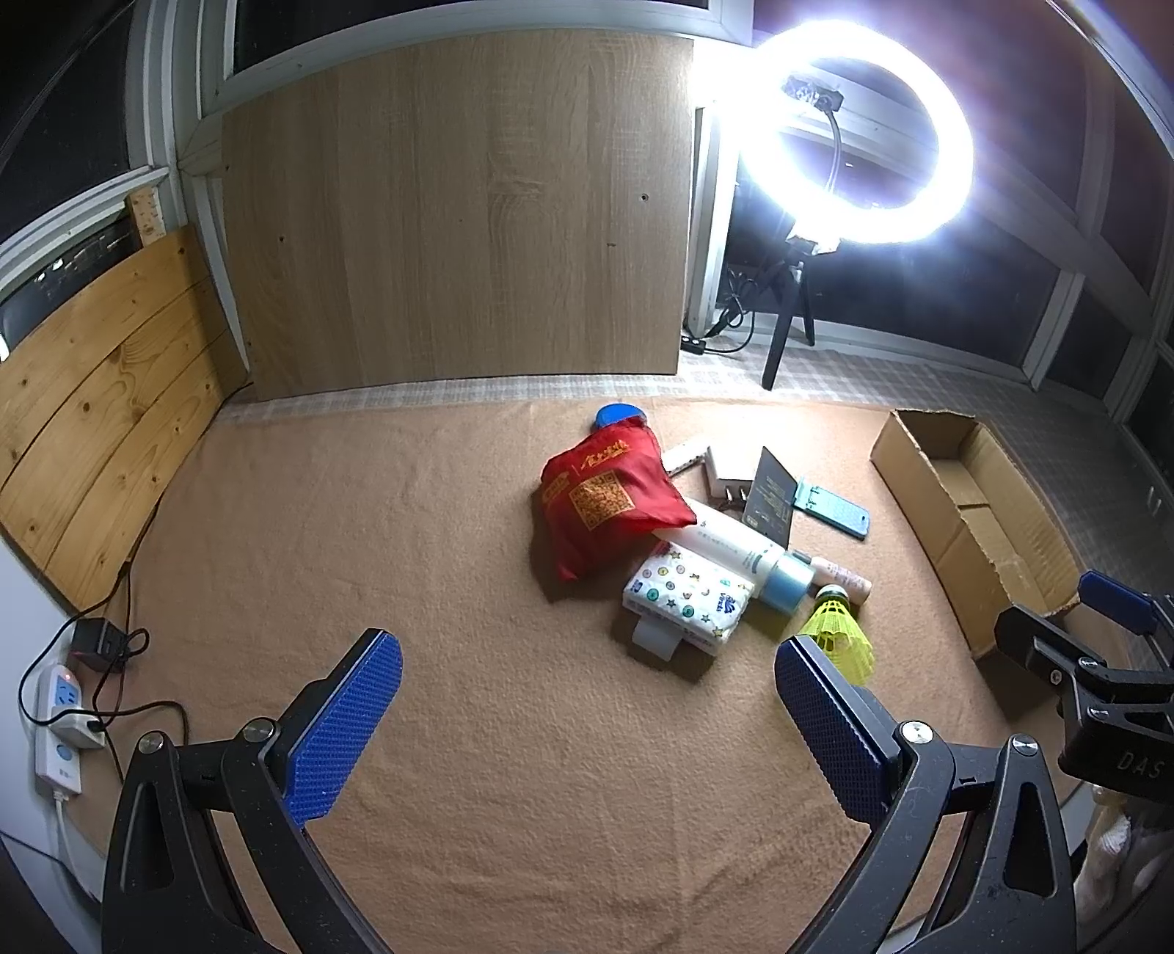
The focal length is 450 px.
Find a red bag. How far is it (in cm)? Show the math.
Pixel: (609, 492)
Endpoints: (547, 523), (662, 468)
Size in the image = √((662 − 547)² + (523 − 468)²) = 127 px
Real size ≈ 9.2 cm
Distance = focal length × real size / size in the image = 450 × 9.2 / 127 = 32.6 cm
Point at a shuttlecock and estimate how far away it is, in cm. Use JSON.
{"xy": [837, 634], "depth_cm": 23.3}
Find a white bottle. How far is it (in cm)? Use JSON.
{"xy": [780, 581], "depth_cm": 28.8}
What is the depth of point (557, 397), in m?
0.478
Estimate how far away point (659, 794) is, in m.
0.218
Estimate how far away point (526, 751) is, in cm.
23.6
